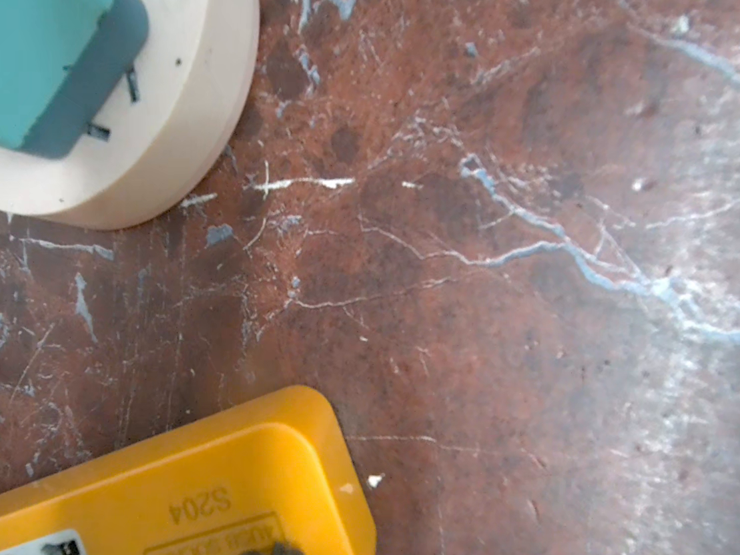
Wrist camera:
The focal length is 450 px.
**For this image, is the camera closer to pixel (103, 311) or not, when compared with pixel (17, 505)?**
no

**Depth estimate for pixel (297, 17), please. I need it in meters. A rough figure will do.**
0.12 m

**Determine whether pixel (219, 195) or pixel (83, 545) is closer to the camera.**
pixel (83, 545)

